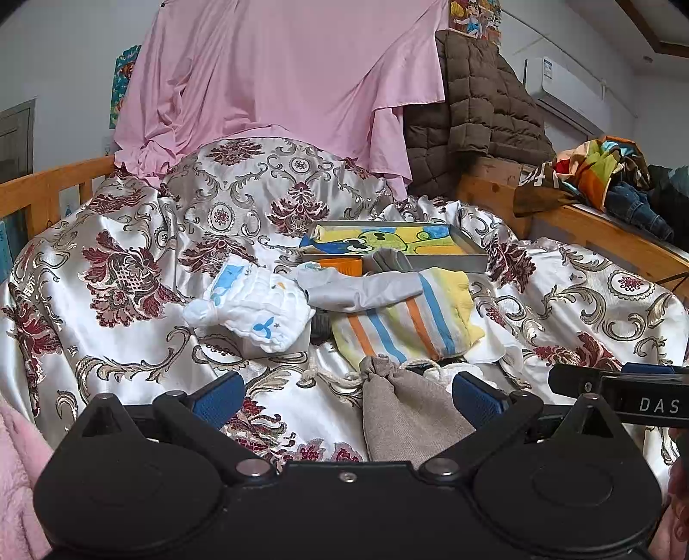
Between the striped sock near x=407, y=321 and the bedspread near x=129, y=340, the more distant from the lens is the striped sock.
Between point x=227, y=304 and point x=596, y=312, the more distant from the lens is point x=596, y=312.
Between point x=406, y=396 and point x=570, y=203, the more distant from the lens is point x=570, y=203.
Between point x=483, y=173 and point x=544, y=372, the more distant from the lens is point x=483, y=173.
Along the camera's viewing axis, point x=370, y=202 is 34.2 inches out.
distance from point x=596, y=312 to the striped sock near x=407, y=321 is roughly 12.7 inches
